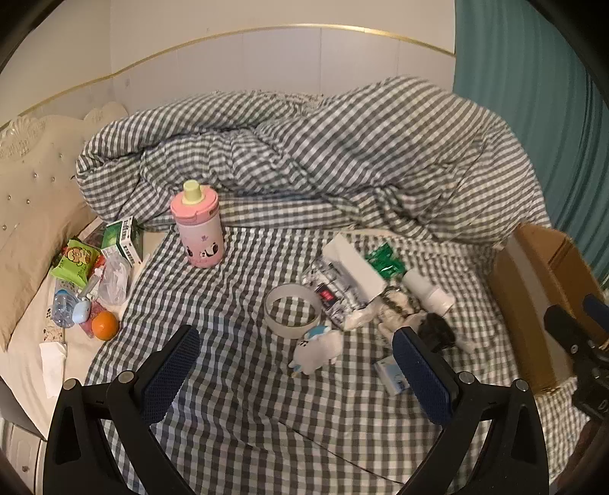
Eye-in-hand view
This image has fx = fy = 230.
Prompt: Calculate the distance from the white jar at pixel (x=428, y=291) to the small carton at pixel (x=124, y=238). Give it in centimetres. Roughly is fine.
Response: Best guess: 56 cm.

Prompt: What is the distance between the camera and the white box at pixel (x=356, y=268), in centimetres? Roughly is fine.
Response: About 32 cm from the camera.

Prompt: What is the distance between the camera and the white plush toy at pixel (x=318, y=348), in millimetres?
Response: Looks like 275 mm.

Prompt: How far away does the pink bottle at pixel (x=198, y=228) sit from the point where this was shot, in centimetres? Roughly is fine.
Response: 35 cm, roughly.

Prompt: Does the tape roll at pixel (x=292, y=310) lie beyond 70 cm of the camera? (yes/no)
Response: no

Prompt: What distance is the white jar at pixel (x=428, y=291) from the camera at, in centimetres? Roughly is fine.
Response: The white jar at pixel (x=428, y=291) sits about 32 cm away.

